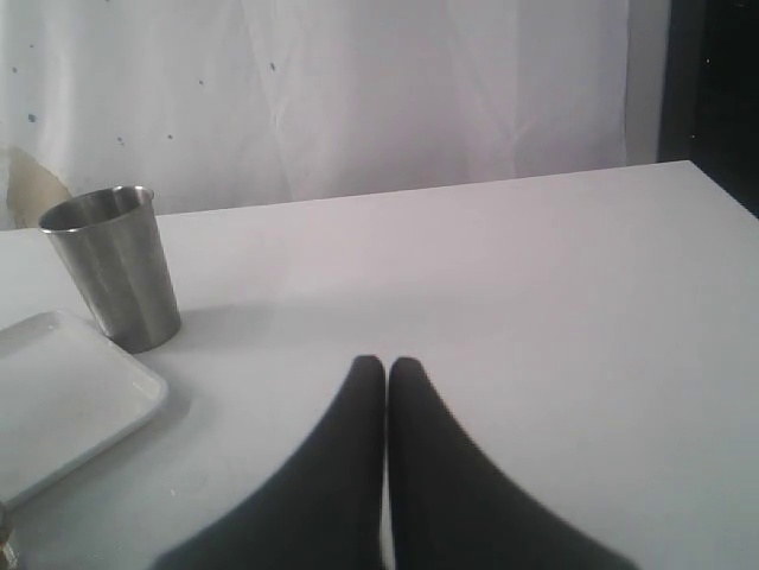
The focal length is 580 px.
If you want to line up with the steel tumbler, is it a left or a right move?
Left

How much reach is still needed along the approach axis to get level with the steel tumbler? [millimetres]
329 millimeters

